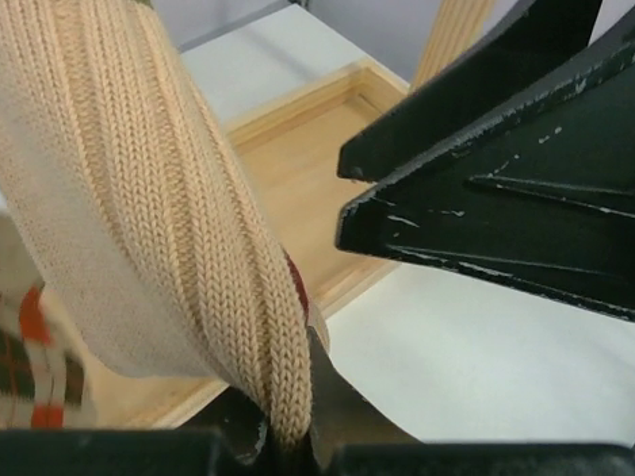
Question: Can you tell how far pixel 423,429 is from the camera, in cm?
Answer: approx. 47.6 centimeters

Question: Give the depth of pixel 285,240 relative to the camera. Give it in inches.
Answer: approx. 22.5 inches

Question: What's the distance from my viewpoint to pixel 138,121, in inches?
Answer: approx. 3.3 inches

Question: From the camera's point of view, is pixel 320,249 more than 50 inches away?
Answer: no

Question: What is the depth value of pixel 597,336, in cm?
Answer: approx. 56.5 centimeters

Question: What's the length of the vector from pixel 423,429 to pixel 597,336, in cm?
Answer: approx. 23.1 centimeters

